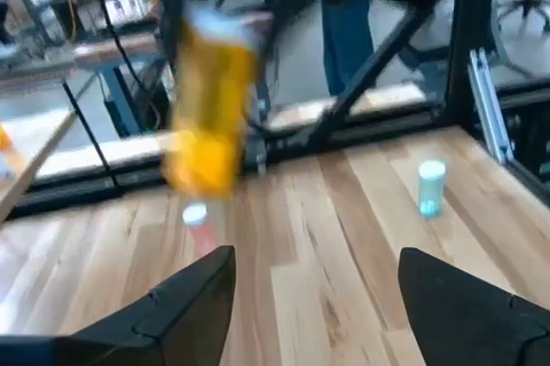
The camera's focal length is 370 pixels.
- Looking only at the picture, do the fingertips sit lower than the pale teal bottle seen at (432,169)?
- Yes
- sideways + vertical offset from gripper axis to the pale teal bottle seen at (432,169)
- Right 13.8 cm, down 4.7 cm
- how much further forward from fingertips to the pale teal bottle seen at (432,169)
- 28.3 cm
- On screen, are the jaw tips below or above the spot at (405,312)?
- Above
